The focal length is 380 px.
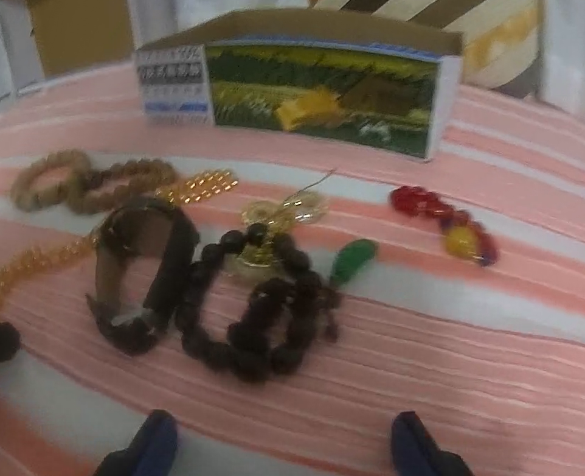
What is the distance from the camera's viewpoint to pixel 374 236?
0.648ft

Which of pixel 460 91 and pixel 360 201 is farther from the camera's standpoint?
pixel 460 91

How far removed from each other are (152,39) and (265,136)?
49.3 cm

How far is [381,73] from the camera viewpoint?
0.242 m

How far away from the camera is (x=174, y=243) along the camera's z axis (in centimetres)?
15.0

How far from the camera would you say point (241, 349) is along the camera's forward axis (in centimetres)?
13.6

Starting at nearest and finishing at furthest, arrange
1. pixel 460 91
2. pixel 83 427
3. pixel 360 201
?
pixel 83 427 < pixel 360 201 < pixel 460 91

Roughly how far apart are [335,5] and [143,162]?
1.457 feet

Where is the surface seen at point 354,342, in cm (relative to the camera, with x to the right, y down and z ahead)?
(2.5, 4.1, 14.2)

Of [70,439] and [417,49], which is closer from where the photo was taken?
[70,439]

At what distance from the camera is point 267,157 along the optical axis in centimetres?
27.1

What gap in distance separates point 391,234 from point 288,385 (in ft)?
0.352

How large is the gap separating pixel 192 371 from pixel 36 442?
7.1cm

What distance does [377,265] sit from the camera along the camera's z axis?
0.588 ft

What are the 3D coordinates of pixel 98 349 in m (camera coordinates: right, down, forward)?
(-0.083, 0.044, 0.138)

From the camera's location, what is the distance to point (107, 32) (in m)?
0.680

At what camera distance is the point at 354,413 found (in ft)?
0.385

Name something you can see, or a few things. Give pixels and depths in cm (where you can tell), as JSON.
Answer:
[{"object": "black watch", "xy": [143, 269], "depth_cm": 17.7}, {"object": "dark bead bracelet", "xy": [252, 312]}, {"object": "green pendant", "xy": [353, 259], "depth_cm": 17.8}, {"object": "red bead charm", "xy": [440, 222], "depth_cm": 20.6}]
